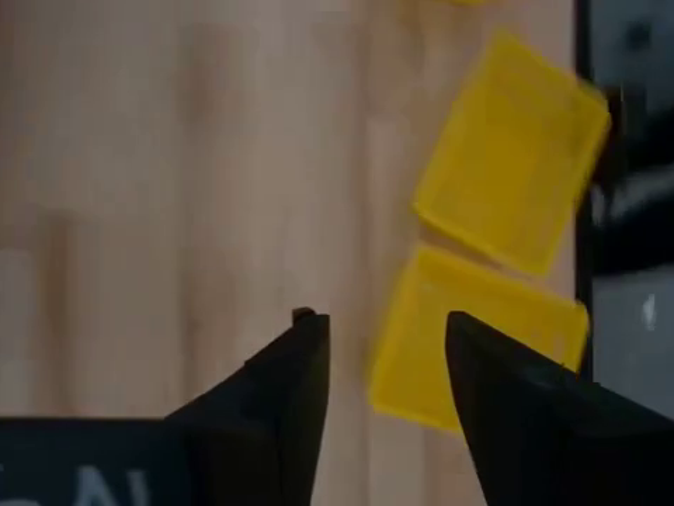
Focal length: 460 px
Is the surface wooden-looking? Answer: Yes
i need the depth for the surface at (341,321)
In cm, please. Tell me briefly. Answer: 37.3 centimetres, roughly.
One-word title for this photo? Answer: Baskets
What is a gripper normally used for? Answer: It is used to grasp and move objects.
